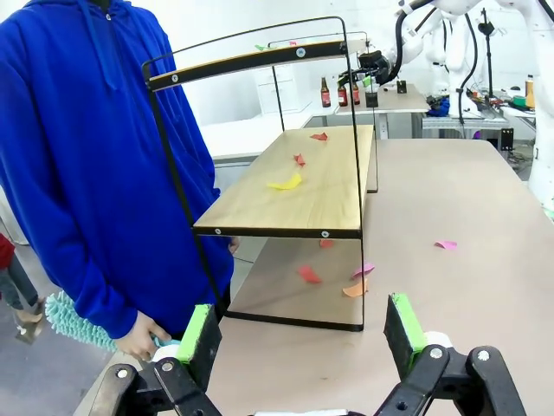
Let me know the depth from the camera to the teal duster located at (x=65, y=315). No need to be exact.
Maybe 51 centimetres.
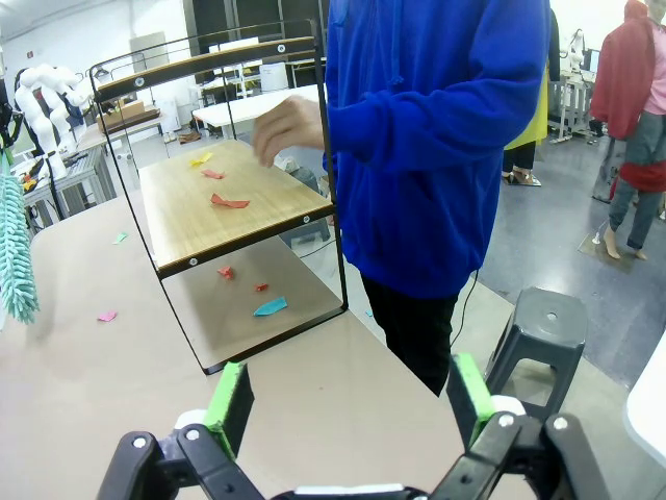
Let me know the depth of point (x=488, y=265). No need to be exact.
Maybe 188 centimetres.
